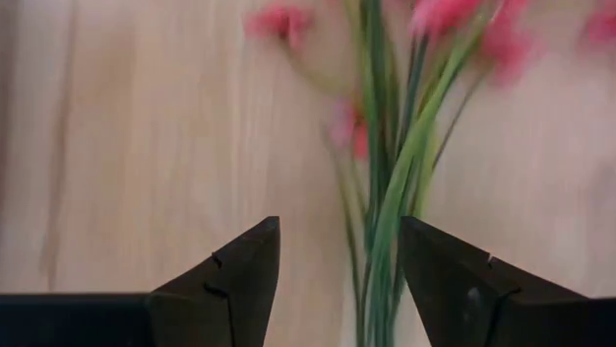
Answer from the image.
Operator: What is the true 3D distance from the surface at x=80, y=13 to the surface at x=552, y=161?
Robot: ~27.3 cm
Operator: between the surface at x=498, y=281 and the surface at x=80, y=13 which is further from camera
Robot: the surface at x=80, y=13
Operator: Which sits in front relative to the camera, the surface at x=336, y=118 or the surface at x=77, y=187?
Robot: the surface at x=336, y=118
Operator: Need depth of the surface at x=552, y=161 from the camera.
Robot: ~14.4 cm
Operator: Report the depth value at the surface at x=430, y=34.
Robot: ~15.4 cm
